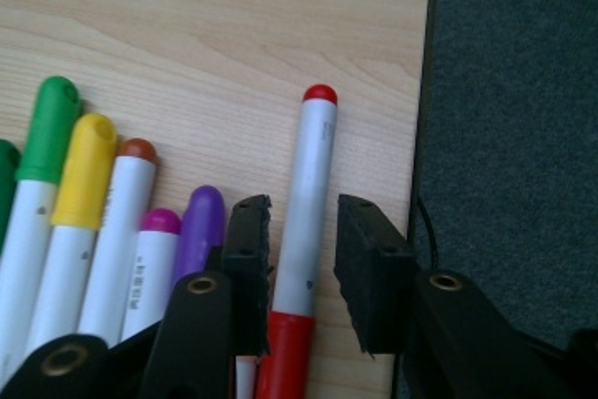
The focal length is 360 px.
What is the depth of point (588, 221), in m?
0.782
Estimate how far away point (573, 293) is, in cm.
74.6
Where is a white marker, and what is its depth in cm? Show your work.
Location: (92, 145)
Edge pixels: (54, 232), (94, 241)
Apparent size = √((94 − 54)² + (241 − 232)²) = 41 px
Physical size ≈ 1.5 cm
Distance = focal length × physical size / apparent size = 360 × 1.5 / 41 = 13.2 cm
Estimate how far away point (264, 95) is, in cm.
16.0
